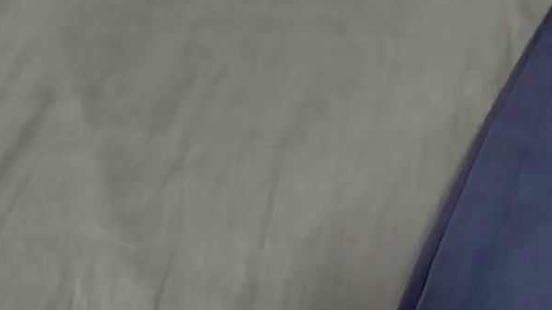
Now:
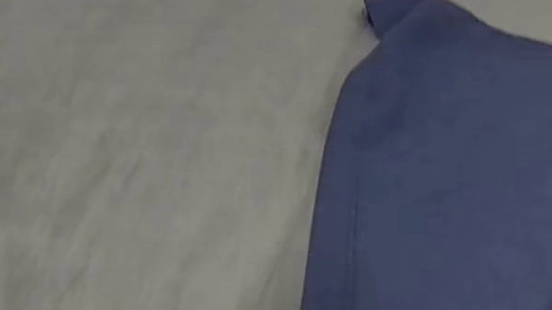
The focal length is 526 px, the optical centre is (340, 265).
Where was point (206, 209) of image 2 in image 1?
[295, 101]
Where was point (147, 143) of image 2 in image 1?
[230, 51]
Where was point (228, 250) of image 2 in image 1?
[319, 133]
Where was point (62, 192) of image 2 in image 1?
[153, 97]
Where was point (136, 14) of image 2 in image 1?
out of view
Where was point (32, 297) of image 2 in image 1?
[134, 186]
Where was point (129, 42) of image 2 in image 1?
out of view
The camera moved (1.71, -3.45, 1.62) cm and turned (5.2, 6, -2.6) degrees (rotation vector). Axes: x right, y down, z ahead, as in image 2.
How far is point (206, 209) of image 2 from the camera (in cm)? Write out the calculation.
Same point in image 1: (295, 101)
Lens distortion: too large to triangulate
Estimated depth ≈ 24.7 cm
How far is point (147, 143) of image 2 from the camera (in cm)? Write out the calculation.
Same point in image 1: (230, 51)
Lens distortion: too large to triangulate
Estimated depth ≈ 27.1 cm
